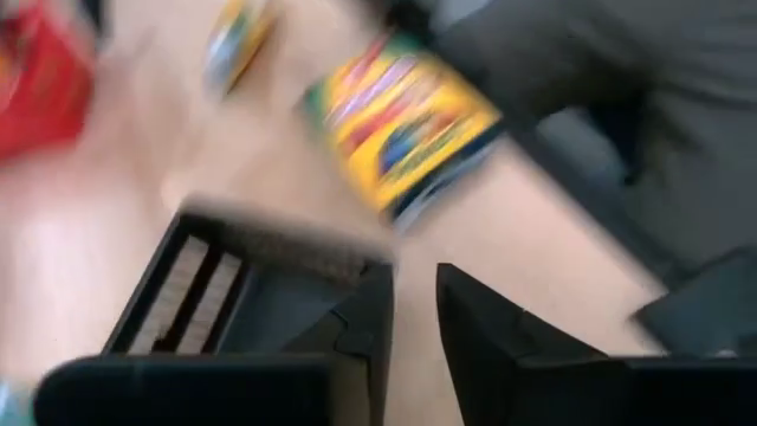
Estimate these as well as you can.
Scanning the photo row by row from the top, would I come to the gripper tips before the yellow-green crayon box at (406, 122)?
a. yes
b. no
b. no
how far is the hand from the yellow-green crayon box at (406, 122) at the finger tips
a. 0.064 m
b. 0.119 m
b. 0.119 m
